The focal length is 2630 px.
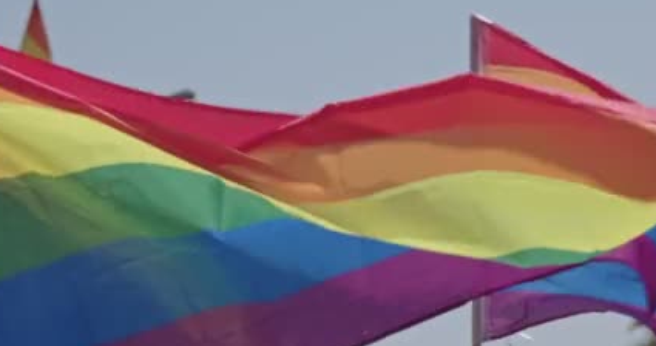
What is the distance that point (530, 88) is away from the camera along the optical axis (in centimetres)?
1005

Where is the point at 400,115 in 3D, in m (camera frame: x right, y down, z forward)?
(0.27, -0.22, 9.76)

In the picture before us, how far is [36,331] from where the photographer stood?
332 inches

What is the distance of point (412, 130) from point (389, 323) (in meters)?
1.14

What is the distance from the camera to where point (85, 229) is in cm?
865

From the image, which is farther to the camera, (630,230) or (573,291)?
(573,291)

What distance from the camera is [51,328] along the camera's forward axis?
847 centimetres

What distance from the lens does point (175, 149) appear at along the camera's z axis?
9083 millimetres

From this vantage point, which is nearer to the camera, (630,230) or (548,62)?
(630,230)

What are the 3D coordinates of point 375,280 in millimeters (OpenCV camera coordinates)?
(164, 368, 9013)

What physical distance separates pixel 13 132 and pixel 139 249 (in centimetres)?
57

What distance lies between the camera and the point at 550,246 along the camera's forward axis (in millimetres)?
9298

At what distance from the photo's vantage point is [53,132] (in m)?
8.77

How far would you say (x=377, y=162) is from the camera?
9.58m

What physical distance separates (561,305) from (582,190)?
265 centimetres

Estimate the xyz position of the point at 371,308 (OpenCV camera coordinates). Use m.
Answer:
(0.15, 0.46, 8.90)

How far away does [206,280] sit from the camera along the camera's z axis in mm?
8737

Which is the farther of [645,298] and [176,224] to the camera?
[645,298]

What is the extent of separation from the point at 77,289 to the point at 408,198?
4.69ft

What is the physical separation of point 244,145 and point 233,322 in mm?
1210

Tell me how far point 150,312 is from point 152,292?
0.11 m
